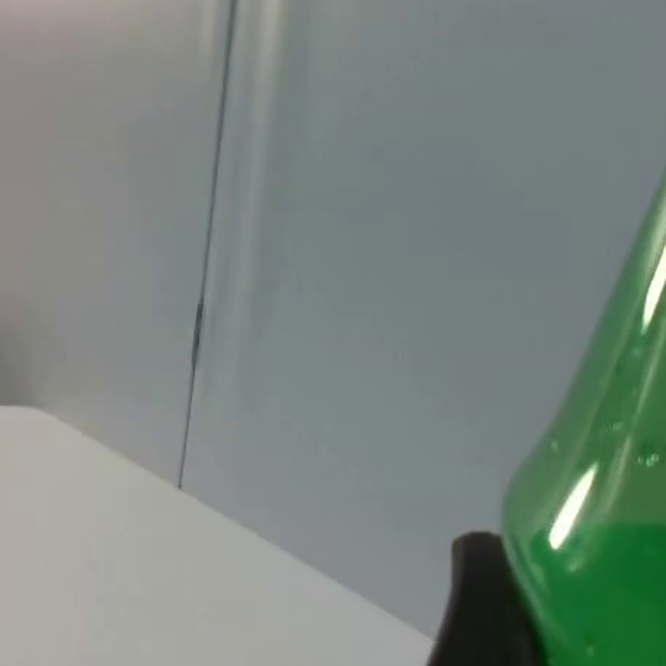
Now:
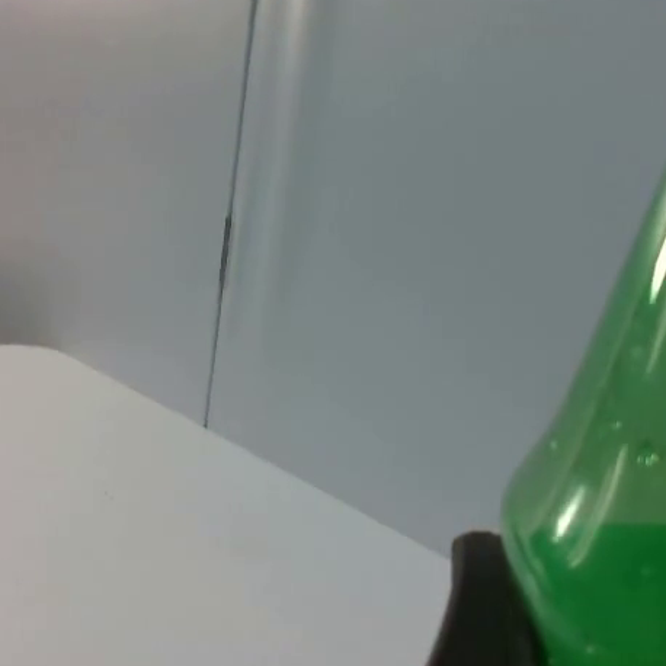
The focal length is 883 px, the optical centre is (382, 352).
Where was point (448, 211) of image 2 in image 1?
[394, 321]
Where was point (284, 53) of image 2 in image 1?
[251, 168]
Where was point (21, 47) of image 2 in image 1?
[4, 128]
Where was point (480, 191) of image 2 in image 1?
[421, 307]
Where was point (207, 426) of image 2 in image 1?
[183, 489]
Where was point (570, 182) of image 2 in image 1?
[494, 308]
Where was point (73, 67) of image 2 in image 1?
[55, 153]
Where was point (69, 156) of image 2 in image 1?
[51, 233]
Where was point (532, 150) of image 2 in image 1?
[463, 278]
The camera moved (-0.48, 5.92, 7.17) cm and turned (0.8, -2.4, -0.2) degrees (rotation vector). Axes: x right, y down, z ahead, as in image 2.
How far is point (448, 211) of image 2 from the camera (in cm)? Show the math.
Match in image 1: (394, 321)
Lens distortion: small
Corrected for the turn = (394, 321) rotated by (-0.8, 2.4, 0.2) degrees = (431, 333)
Parallax in y = 333 - 211 = 122 px
Pixels from centre = 333 - 352 = -19 px
Depth = (focal length · move down - pixels from centre · move ahead) / parallax = (883 · 5.92 - (-19) · 7.17) / 122 = (5227.36 - (-136.23)) / 122 = 5363.59 / 122 = 44.0 cm
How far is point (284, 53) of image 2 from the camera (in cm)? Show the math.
Match in image 1: (251, 168)
Lens distortion: small
Corrected for the turn = (251, 168) rotated by (-0.8, 2.4, 0.2) degrees = (290, 181)
Parallax in y = 181 - 53 = 128 px
Pixels from centre = 181 - 352 = -171 px
Depth = (focal length · move down - pixels from centre · move ahead) / parallax = (883 · 5.92 - (-171) · 7.17) / 128 = (5227.36 - (-1226.07)) / 128 = 6453.43 / 128 = 50.4 cm
